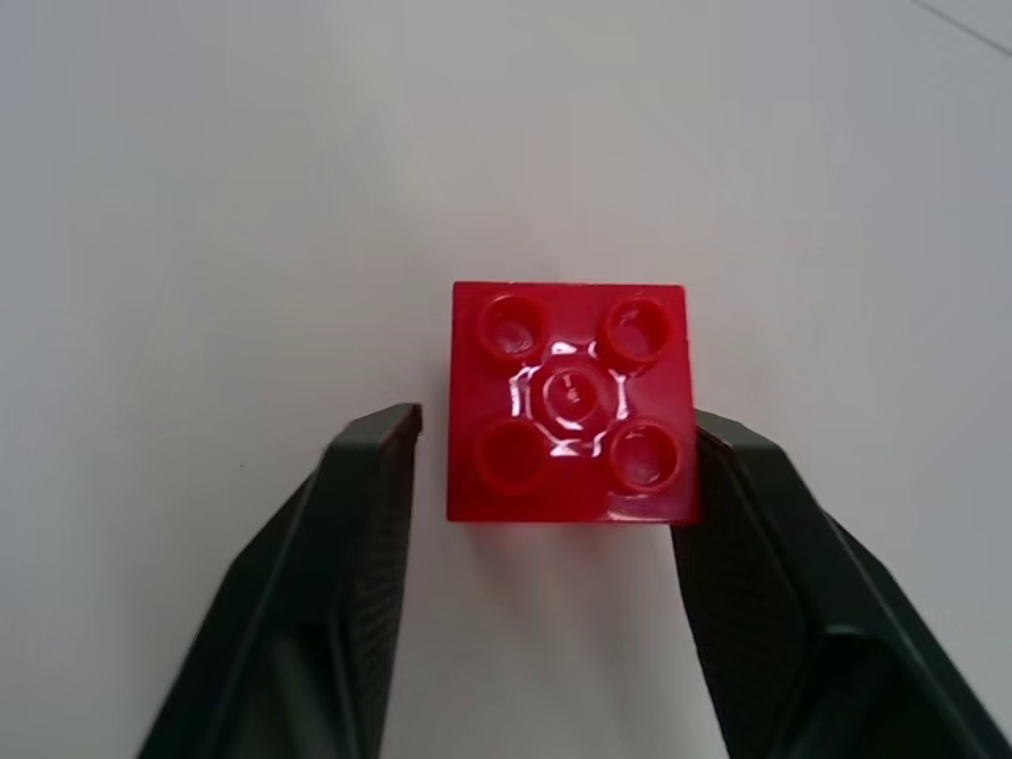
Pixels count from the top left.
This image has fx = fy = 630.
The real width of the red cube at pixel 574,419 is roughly 32 millimeters.
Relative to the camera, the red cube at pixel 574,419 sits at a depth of 81 millimeters.
